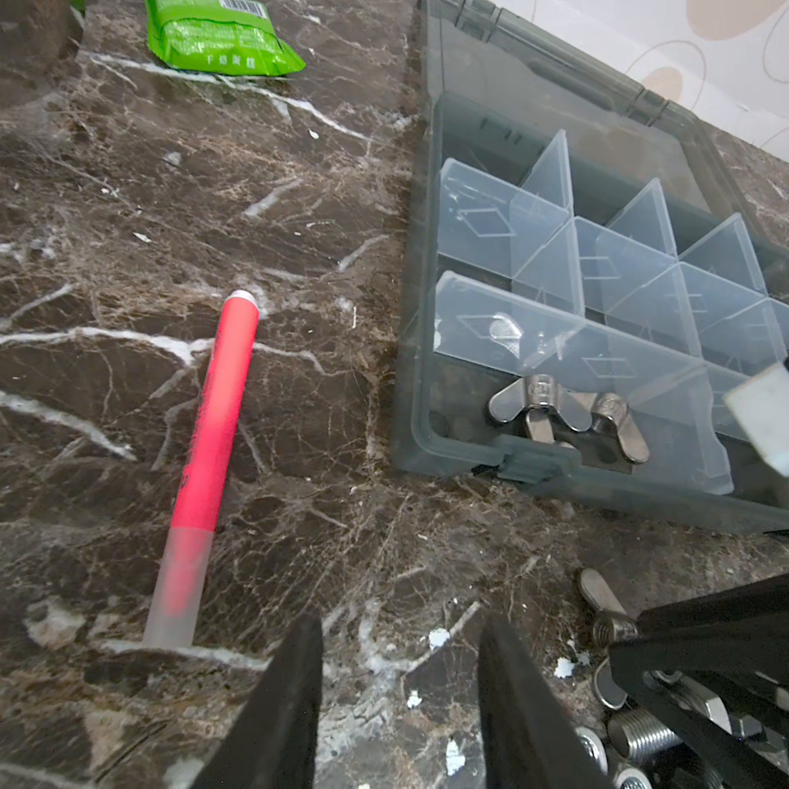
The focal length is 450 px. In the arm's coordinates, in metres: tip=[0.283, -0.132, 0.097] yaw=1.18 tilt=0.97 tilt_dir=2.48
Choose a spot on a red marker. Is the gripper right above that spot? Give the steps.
Red marker: pixel (187, 554)
Spot straight below the gripper: (310, 638)
Error right in the picture ≈ -0.047 m
Error up in the picture ≈ 0.026 m
Picture right, in the arm's axes = (cos(yaw), sin(yaw)) = (cos(1.18), sin(1.18)) = (0.381, 0.925)
Picture up, in the arm's axes = (-sin(yaw), cos(yaw)) = (-0.925, 0.381)
Move = error right × picture right + error up × picture up = -0.047 × (0.381, 0.925) + 0.026 × (-0.925, 0.381) = (-0.042, -0.034) m
Goal = tip + move = (0.283, -0.132) + (-0.042, -0.034) = (0.241, -0.166) m
Length of the move = √((-0.042)² + (-0.034)²) = 0.054 m
Lined up (within 0.02 m)? 0.054 ≥ 0.02, so no
